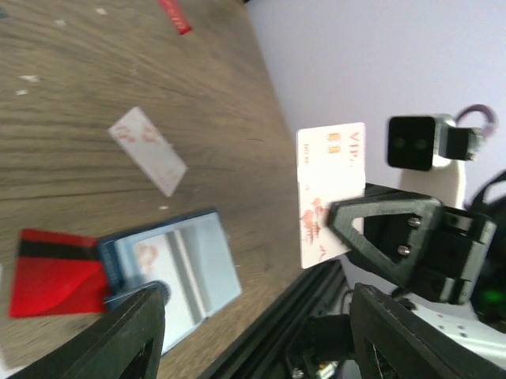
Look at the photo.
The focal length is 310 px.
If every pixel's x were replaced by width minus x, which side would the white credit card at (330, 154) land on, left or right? left
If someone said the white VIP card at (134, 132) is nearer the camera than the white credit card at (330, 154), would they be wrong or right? wrong
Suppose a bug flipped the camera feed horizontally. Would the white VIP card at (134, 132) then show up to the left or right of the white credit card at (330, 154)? right
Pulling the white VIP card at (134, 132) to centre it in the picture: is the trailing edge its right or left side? left
